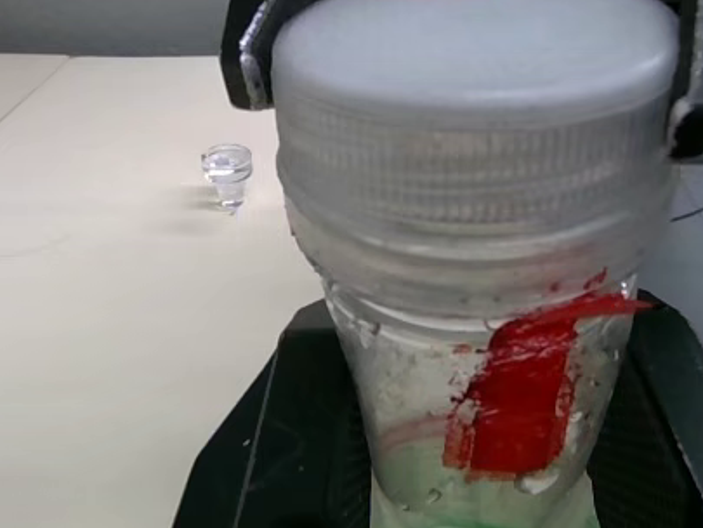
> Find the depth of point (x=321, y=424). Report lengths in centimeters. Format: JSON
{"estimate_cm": 6}
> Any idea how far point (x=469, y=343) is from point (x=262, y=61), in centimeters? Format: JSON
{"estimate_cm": 3}
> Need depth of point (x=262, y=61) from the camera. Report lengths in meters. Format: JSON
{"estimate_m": 0.07}
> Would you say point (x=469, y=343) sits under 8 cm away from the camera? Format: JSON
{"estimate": true}
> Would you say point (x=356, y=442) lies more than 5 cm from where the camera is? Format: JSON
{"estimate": true}
